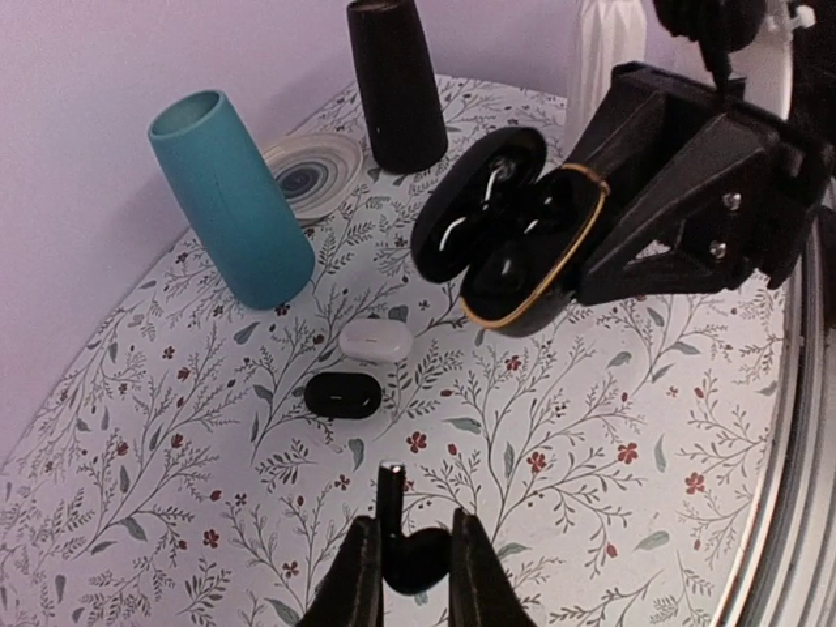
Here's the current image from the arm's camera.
**Question:** Keeping the teal vase seen at <230, 199> visible while masking the black vase seen at <396, 79>, from which side of the image should a card slide in: left or right?
A: left B: right
**Answer:** B: right

**Question:** Suppose the frame gets spun around a half turn. Would the black vase seen at <396, 79> then be to the left or right of the teal vase seen at <230, 199>?
A: right B: left
**Answer:** B: left

**Question:** Scanning the photo from top to bottom, which of the black vase seen at <396, 79> or the black pod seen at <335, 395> would you reach last?
A: the black vase B: the black pod
**Answer:** B: the black pod

**Question:** The black pod is smaller than the teal vase seen at <230, 199> in real life: false or true?
A: false B: true
**Answer:** B: true

**Question:** Would a sleeve tailored to the black pod be too loose on the teal vase seen at <230, 199>?
A: yes B: no
**Answer:** B: no

